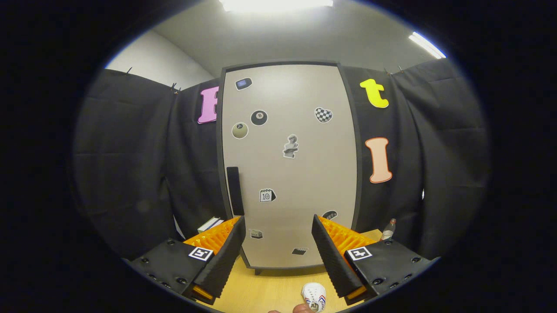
Looking at the surface at column 392, row 144 and the surface at column 269, row 131, the camera sits closer to the surface at column 269, row 131.
The distance between the camera and the shut shoe cabinet at column 290, row 165 comes out to 34.8 cm.
Straight-line distance, the surface at column 269, row 131 to the surface at column 175, row 151: 93.8 cm.
From the surface at column 314, row 195 to the shut shoe cabinet at column 290, row 165 it is 11.2 cm.
By my estimate, the surface at column 275, row 239 is 36.5 cm from the camera.
